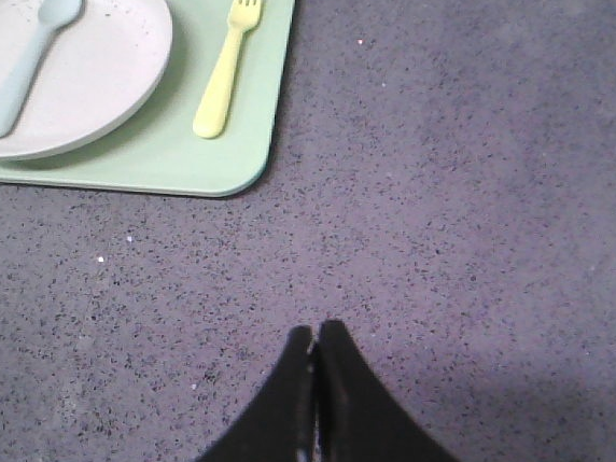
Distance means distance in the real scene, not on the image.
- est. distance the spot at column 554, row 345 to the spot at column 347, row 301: 12.0 centimeters
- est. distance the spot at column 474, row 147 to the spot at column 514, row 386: 16.4 centimeters
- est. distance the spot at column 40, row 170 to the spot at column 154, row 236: 9.8 centimeters
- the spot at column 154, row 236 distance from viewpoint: 35.0 centimeters
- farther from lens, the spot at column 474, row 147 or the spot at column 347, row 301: the spot at column 474, row 147
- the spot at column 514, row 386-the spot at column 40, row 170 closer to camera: the spot at column 514, row 386
